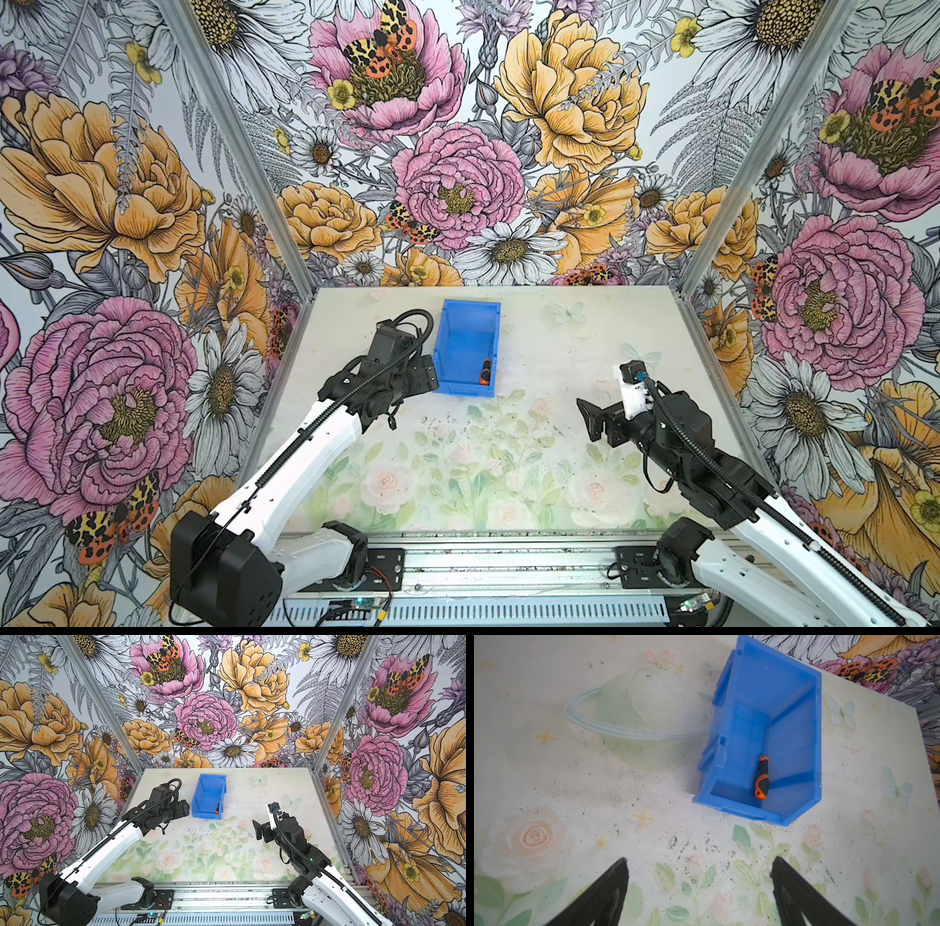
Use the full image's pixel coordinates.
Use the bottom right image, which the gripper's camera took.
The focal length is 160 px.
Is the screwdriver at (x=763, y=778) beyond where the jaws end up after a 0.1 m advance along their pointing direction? Yes.
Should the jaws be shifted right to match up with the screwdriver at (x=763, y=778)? Yes.
